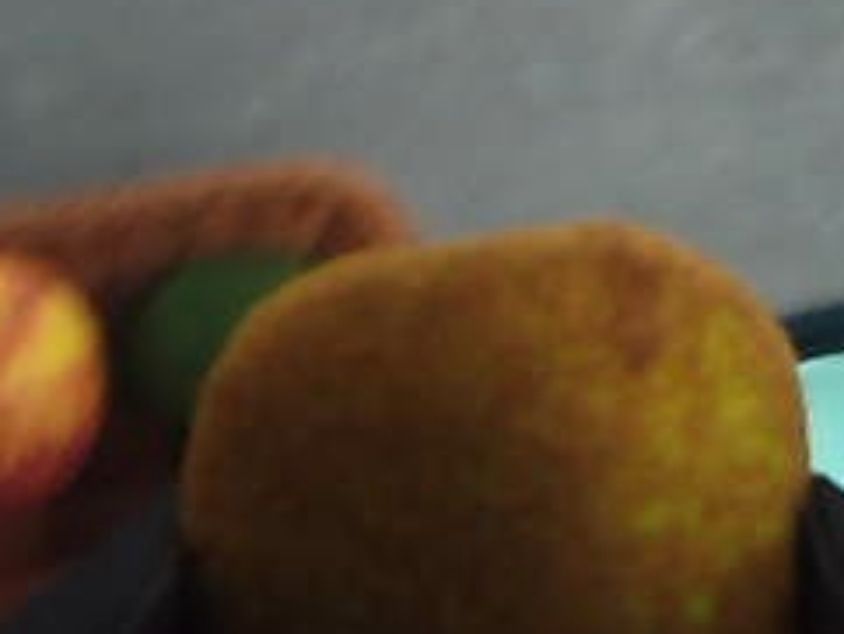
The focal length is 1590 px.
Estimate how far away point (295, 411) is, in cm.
10.4
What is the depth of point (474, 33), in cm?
65.1
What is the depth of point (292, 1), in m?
0.647
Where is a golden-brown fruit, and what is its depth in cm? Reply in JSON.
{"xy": [495, 478], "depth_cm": 9.9}
